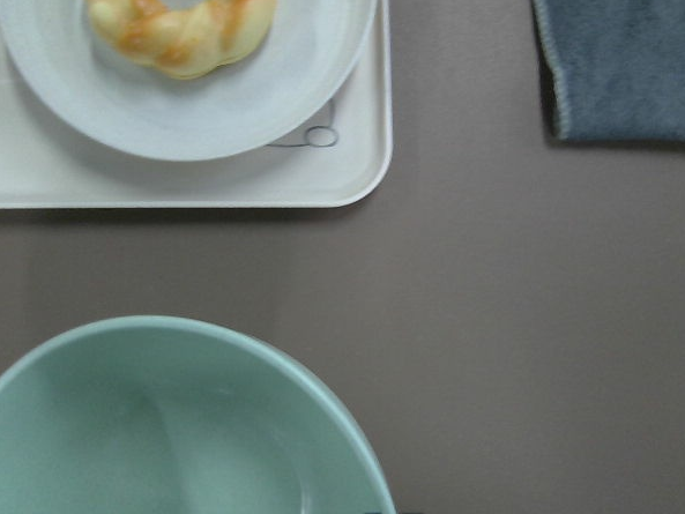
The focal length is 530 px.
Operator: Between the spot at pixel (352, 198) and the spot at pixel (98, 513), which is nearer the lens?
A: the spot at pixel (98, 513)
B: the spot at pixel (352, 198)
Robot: A
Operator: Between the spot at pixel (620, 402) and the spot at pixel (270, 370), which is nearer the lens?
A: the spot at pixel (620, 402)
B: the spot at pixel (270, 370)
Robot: B
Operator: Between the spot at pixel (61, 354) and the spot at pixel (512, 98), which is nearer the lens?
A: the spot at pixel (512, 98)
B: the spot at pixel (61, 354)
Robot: B
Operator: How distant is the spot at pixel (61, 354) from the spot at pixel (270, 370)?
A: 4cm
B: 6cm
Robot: B
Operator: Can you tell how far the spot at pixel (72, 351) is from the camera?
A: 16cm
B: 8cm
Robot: A
